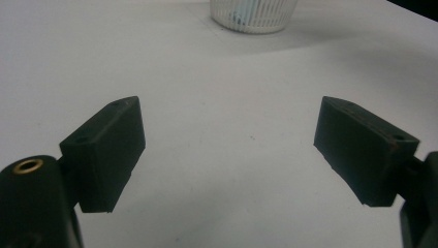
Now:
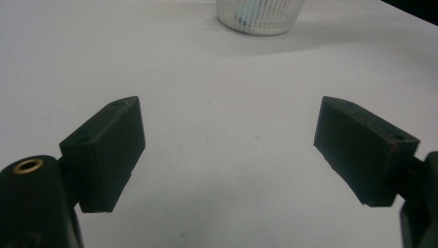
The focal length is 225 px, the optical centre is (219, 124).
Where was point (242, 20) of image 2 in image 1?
[236, 18]
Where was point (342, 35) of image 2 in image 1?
[338, 32]
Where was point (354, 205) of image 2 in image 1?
[353, 205]
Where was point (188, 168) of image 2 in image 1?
[182, 172]
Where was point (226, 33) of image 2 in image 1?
[221, 32]
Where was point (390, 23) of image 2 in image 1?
[386, 19]
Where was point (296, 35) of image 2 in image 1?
[292, 33]
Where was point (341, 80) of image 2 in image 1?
[338, 77]
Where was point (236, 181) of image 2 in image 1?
[231, 183]
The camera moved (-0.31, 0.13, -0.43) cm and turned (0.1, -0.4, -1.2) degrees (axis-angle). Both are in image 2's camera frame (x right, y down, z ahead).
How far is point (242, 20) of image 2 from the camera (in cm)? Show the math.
Same point in image 1: (236, 18)
Lens distortion: small
Without the rotation = (236, 18) rotated by (-0.1, 0.4, 1.2) degrees = (240, 19)
Disparity in x = 240 - 242 = -2 px, too small to triangulate
Depth by eye ≈ 30.9 cm
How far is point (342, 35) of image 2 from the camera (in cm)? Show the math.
Same point in image 1: (338, 32)
Lens distortion: small
Without the rotation = (338, 32) rotated by (-0.1, 0.4, 1.2) degrees = (342, 35)
Disparity in x = 342 - 342 = 0 px, too small to triangulate
Depth by eye ≈ 37.8 cm
